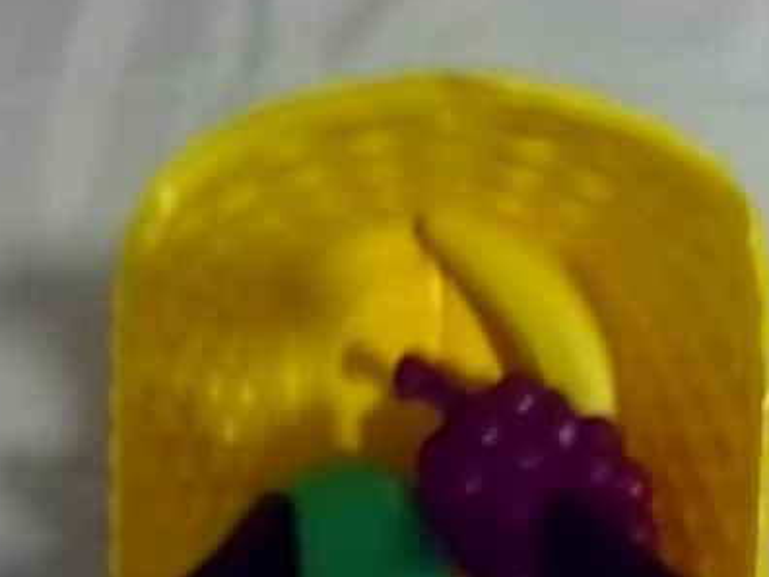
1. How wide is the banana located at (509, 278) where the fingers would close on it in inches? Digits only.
1.2
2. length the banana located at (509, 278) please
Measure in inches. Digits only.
3.8
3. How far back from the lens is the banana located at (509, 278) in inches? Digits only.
11.4
